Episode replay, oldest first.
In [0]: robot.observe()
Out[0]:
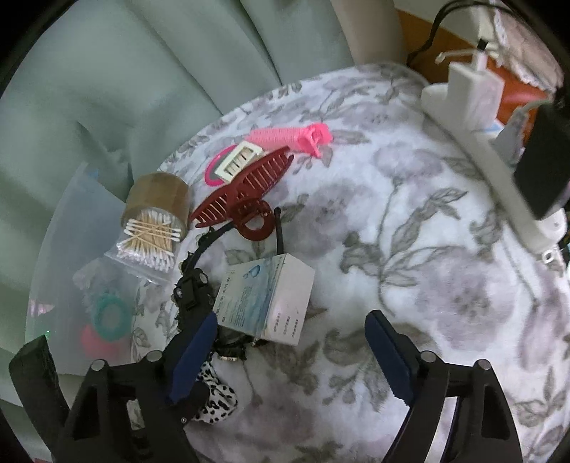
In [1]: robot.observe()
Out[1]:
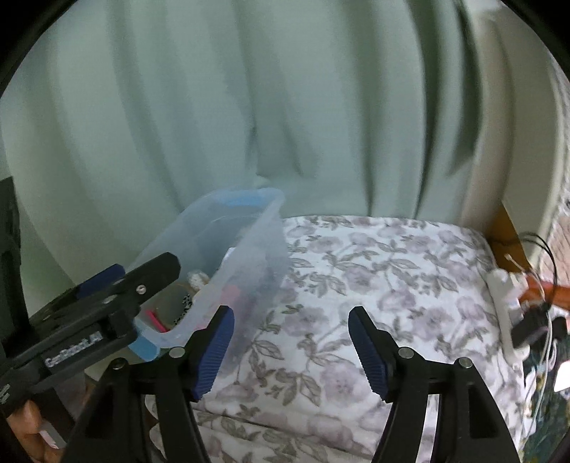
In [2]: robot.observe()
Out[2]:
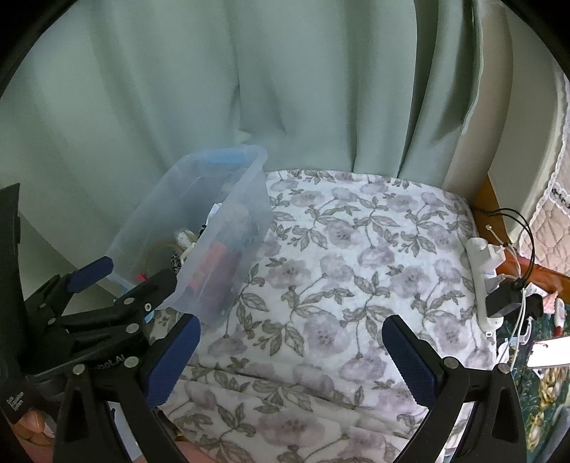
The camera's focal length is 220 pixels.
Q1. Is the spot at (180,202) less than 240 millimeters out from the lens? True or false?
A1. false

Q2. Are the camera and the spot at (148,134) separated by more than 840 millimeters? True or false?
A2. false

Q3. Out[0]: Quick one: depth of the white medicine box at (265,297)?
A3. 108 millimeters

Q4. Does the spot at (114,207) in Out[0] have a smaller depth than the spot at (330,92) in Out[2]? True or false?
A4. true

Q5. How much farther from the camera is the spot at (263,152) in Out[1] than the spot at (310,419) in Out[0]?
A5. 356 millimeters

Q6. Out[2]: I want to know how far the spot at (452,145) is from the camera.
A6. 333 millimeters

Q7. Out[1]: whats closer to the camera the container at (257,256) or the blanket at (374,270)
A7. the container

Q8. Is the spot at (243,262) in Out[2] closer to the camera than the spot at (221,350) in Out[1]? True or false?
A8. false

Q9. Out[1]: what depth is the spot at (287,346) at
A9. 318 millimeters

